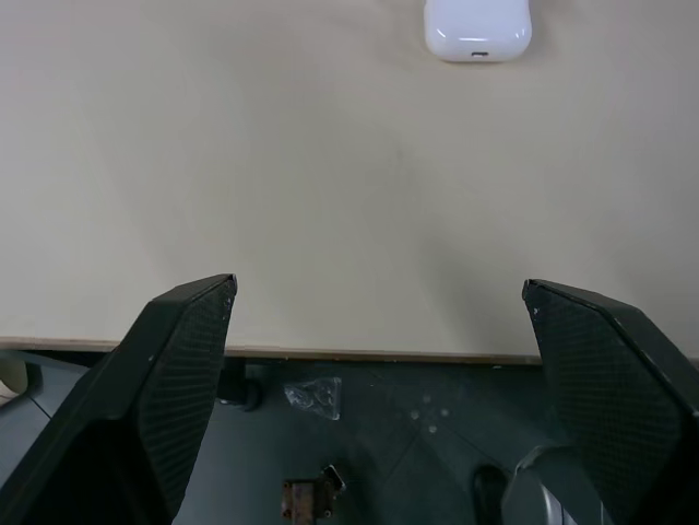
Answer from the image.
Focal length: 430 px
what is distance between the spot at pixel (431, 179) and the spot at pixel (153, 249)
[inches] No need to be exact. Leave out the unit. 5
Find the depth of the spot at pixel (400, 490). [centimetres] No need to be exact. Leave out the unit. 77
